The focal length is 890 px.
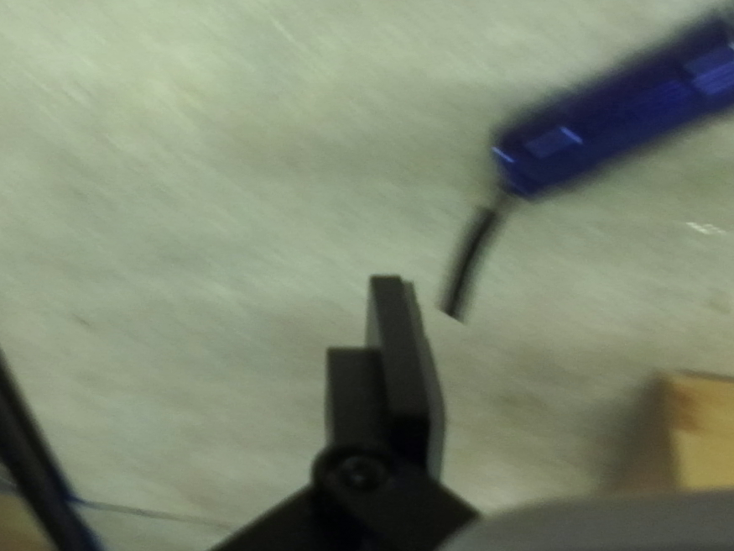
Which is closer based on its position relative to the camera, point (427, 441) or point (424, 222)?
point (427, 441)

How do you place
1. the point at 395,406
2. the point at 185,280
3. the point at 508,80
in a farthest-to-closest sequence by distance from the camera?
1. the point at 185,280
2. the point at 508,80
3. the point at 395,406

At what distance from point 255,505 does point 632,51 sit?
36.4 centimetres

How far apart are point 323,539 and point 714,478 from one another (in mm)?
272

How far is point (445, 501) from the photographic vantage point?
102mm

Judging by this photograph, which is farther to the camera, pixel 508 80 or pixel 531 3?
pixel 508 80

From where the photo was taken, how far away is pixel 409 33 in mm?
261

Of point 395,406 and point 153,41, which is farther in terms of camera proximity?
point 153,41

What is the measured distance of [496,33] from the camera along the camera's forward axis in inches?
10.15

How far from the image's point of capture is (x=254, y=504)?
0.526m

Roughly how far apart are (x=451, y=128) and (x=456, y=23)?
0.128 ft

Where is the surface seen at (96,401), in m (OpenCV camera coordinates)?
(-0.141, 0.066, 0.457)

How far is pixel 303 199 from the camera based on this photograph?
0.319 meters

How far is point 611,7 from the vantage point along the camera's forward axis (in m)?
0.249

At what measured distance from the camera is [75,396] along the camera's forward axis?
455mm

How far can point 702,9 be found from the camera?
0.246 metres

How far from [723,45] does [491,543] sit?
7.48 inches

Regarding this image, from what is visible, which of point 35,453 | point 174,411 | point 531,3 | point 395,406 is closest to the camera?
point 395,406

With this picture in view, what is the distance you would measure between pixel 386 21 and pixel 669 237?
125 mm

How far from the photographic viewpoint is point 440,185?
0.307 m

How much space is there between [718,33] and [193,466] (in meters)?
0.366

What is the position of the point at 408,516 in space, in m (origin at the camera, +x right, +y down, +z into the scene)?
(0.004, 0.027, 0.100)

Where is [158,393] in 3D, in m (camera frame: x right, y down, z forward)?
(-0.105, 0.059, 0.441)
